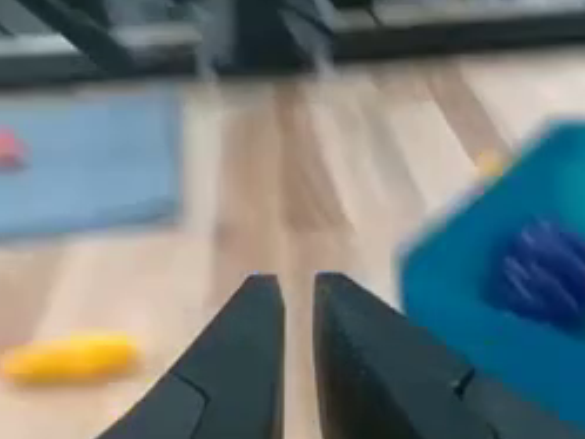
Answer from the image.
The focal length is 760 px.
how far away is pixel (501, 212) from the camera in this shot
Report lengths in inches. The camera is separated from pixel (501, 212) by 14.9 inches.
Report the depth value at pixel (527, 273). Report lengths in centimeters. The camera sees pixel (527, 273) at a depth of 35.2 centimeters.
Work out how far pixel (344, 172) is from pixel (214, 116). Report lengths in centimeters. The direct distance between pixel (344, 172) and pixel (214, 116) works out to 14.7 centimeters.
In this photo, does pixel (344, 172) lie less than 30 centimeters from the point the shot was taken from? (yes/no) No
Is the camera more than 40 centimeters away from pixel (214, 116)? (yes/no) Yes
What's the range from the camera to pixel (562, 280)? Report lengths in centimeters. From the lens, pixel (562, 280) is about 35.1 centimeters away.
